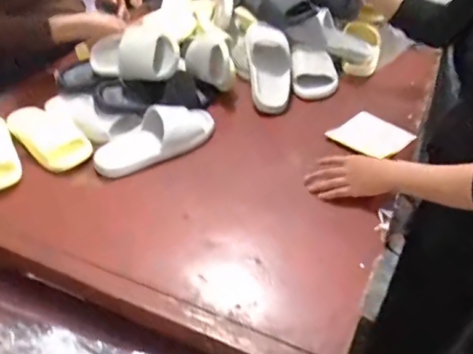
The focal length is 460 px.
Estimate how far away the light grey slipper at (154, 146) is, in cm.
96.7
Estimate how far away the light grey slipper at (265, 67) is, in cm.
109.3
